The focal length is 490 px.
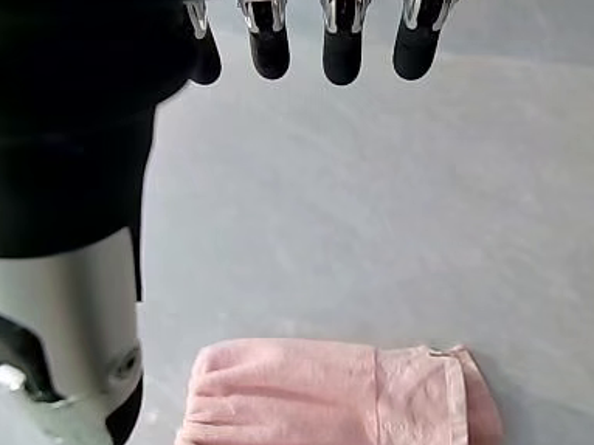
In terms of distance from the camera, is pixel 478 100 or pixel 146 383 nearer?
pixel 146 383

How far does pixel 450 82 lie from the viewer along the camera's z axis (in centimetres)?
85.1

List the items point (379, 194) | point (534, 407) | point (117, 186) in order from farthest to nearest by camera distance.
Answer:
point (379, 194) → point (534, 407) → point (117, 186)

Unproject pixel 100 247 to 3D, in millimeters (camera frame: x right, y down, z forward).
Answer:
(-26, 3, 64)

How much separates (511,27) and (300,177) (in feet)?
1.387

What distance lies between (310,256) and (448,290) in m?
0.194

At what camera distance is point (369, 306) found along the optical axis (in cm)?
64.8

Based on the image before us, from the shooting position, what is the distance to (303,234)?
2.339ft

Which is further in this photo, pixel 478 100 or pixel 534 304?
pixel 478 100

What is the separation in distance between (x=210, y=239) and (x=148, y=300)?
0.121 m

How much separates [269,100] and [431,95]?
0.920ft

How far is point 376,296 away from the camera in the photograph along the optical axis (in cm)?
65.4

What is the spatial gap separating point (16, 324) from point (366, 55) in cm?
91.2

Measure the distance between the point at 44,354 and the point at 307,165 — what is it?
720mm

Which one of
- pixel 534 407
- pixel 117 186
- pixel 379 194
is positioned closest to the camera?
pixel 117 186

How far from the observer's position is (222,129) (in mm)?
834

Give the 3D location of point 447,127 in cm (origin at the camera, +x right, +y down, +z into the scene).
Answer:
(24.5, -15.4, 79.8)

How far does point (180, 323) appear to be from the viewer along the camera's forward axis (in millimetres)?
658

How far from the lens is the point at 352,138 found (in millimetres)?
800

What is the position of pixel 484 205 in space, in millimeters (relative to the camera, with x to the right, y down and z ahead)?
(276, -25, 716)

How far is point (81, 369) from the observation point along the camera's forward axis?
0.072 metres

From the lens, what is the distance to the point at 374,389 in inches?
20.28

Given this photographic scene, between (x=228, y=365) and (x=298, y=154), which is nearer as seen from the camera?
(x=228, y=365)
